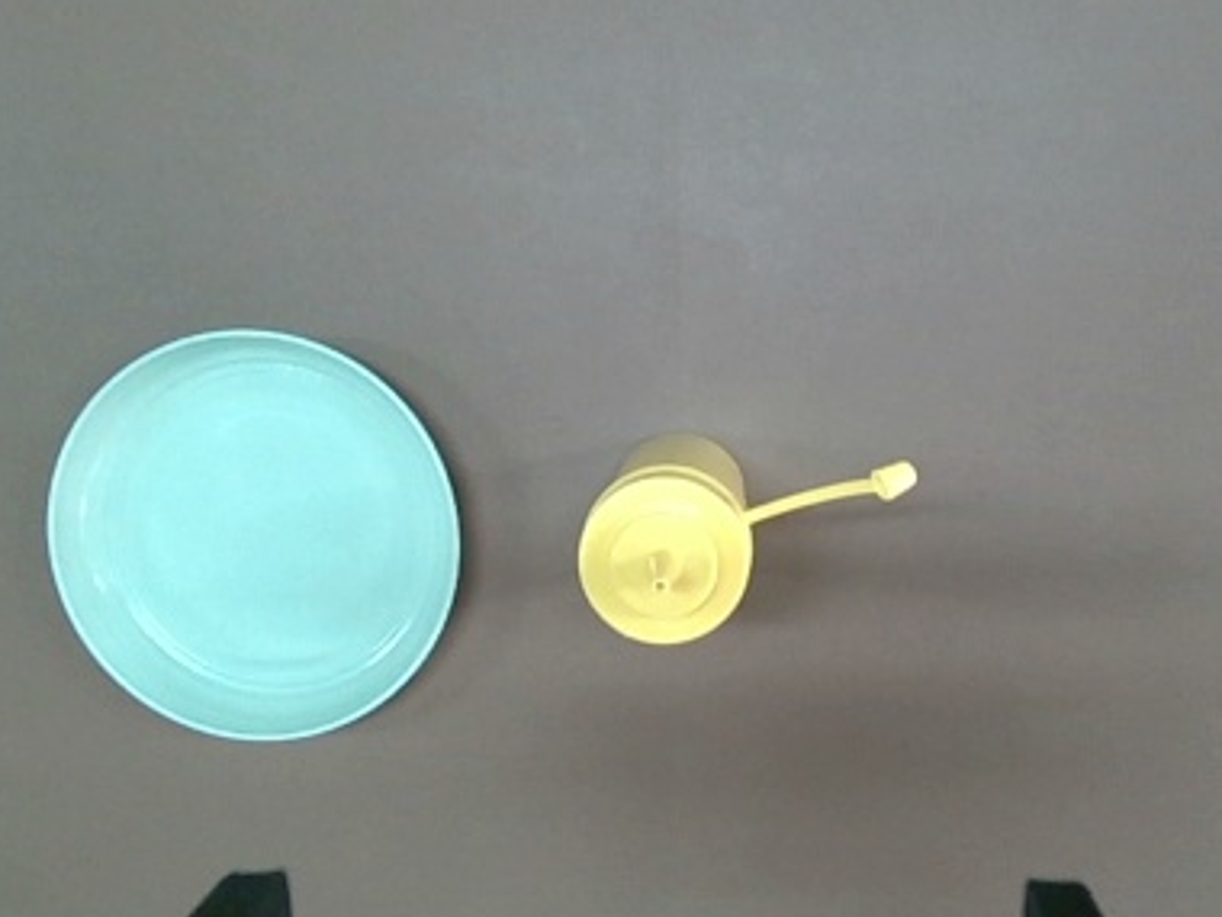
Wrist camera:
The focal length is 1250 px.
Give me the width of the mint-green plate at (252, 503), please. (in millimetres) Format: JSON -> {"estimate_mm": 197}
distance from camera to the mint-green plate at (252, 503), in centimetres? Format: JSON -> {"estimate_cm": 60.6}
